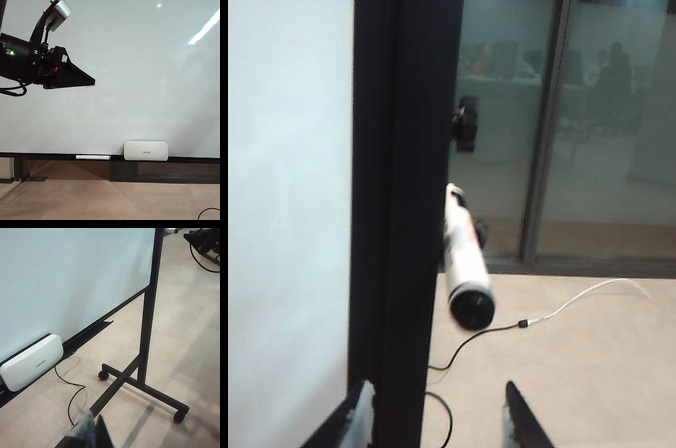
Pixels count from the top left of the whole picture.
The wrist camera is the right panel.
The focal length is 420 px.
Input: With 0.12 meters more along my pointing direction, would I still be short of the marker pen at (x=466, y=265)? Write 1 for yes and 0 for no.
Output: 0
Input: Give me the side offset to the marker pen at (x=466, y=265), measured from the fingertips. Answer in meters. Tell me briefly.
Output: Maybe 0.003 meters right.
